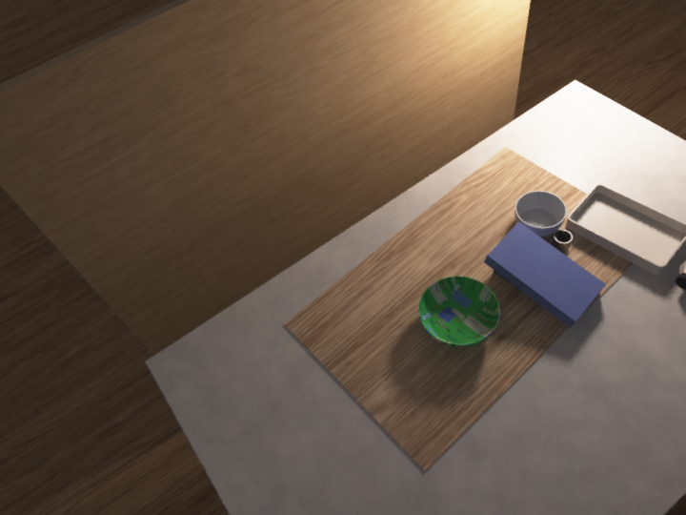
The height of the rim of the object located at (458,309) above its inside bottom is 34 mm.
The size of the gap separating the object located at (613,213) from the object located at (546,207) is 7 mm.
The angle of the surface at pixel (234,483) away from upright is 90 degrees.
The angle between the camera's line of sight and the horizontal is 53 degrees.
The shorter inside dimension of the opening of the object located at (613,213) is 118 mm.
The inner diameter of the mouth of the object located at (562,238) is 31 mm.
